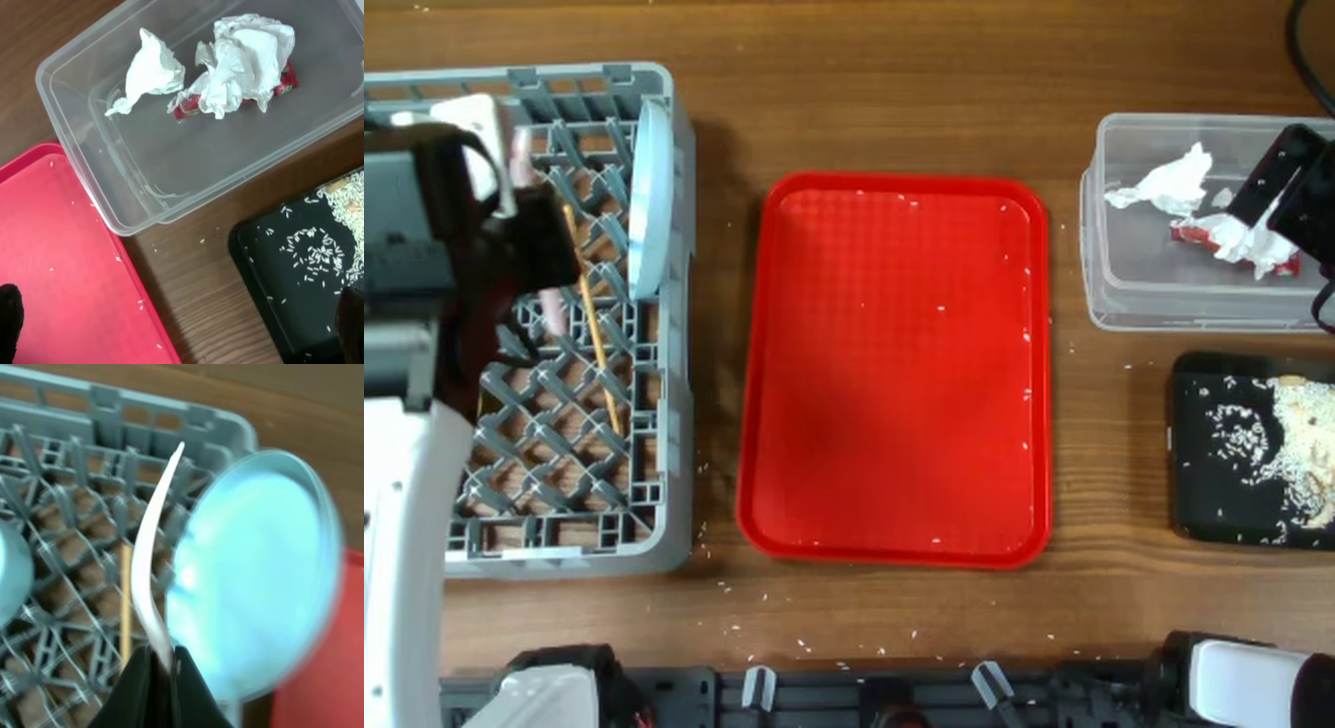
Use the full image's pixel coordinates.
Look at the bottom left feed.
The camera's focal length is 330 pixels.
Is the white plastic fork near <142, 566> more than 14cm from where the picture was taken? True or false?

false

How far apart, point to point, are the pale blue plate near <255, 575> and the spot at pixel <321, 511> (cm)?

7.7cm

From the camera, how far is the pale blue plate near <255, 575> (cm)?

25.7cm

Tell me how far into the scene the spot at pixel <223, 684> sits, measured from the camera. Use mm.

232mm

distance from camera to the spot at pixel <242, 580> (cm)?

27.0cm

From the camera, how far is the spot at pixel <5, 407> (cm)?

33.8cm

